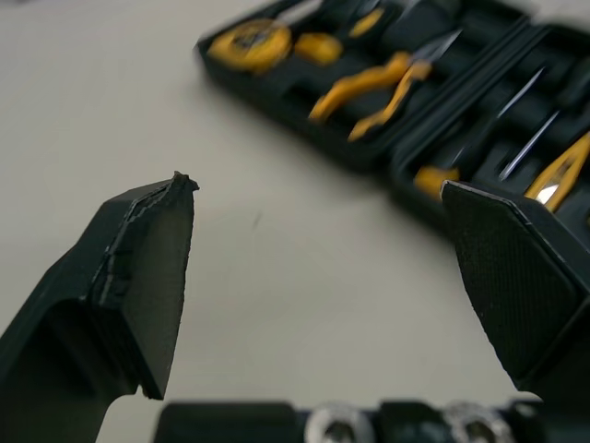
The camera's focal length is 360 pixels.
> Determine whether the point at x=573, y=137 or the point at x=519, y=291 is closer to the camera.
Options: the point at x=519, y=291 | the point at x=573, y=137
the point at x=519, y=291
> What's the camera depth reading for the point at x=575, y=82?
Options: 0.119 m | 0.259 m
0.259 m
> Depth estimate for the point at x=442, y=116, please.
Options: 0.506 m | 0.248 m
0.248 m
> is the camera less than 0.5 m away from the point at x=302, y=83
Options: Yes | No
Yes
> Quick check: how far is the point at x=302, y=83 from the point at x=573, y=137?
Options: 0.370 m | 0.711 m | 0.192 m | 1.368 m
0.192 m
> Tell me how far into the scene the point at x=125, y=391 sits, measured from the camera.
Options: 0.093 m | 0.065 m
0.065 m
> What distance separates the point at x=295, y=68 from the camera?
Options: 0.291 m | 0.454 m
0.291 m
